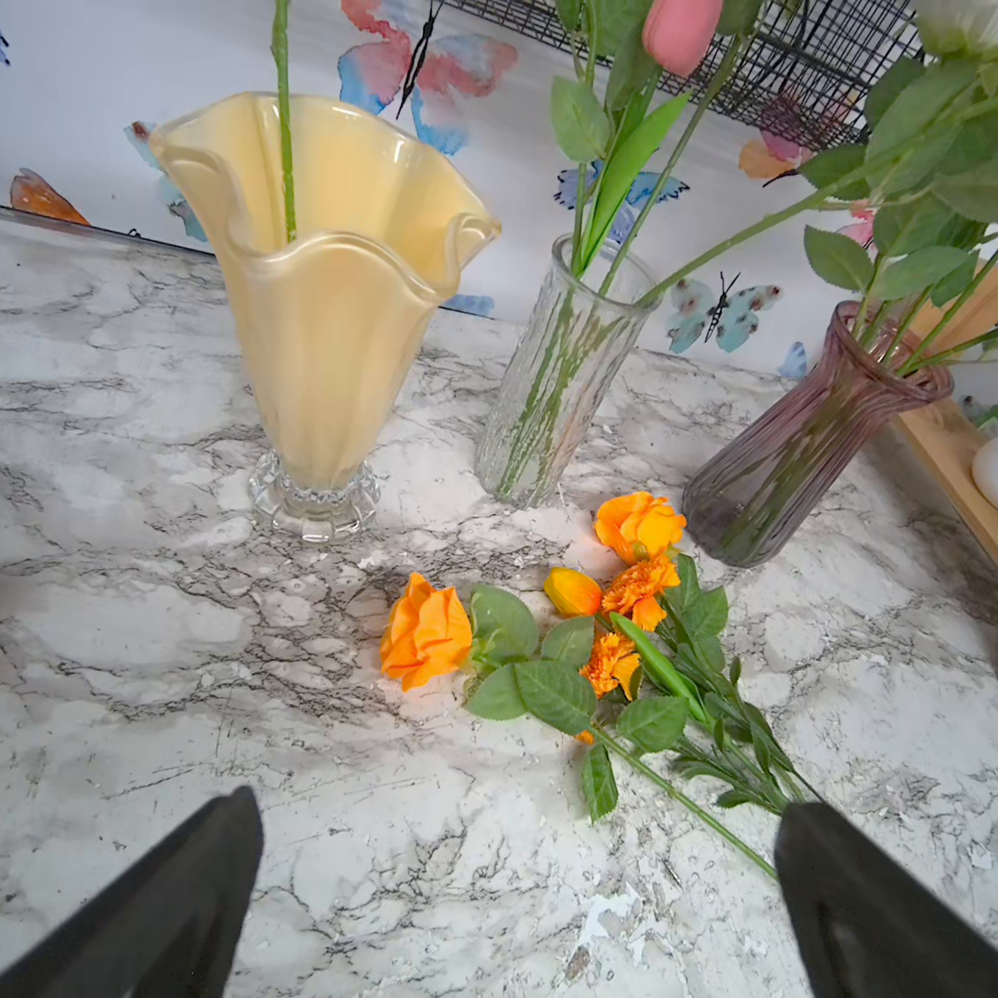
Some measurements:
If the arm adds an item to the left end of the row formed by the orange rose seen at [428, 625] and the pink rose seen at [678, 50], which one does it go next to, the orange rose seen at [428, 625] or the pink rose seen at [678, 50]?
Answer: The orange rose.
Suppose the right side of the image were blacked out. Would the pink rose seen at [678, 50] be hidden?
Answer: Yes.
Which has less clearance from the photo's bottom edge, the yellow ruffled vase or the pink rose seen at [678, 50]?
Answer: The yellow ruffled vase.
A curtain is lowered over the photo from its top edge. Which of the pink rose seen at [678, 50] or the orange rose seen at [428, 625] gets covered first?
Answer: The pink rose.
Using the usual image convention with the origin at the top-left corner, which has a smaller row index: the orange rose seen at [428, 625] or the yellow ruffled vase?
Answer: The yellow ruffled vase.
Would the yellow ruffled vase sit on the left once the photo is rotated through 180 degrees?
Answer: No.
